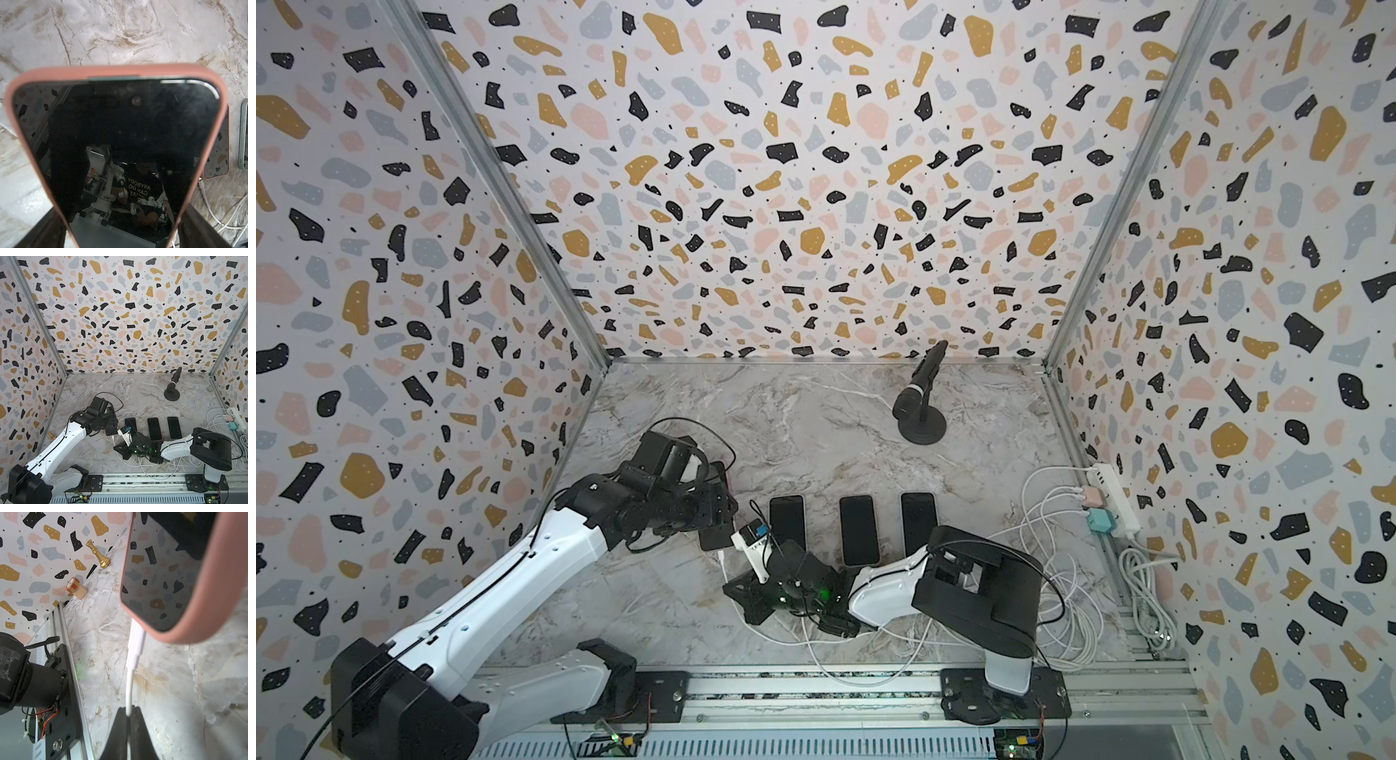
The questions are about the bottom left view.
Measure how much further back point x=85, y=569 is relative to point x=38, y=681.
24.6 cm
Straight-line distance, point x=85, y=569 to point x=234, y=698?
49.0 cm
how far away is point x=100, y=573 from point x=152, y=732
36.3 cm
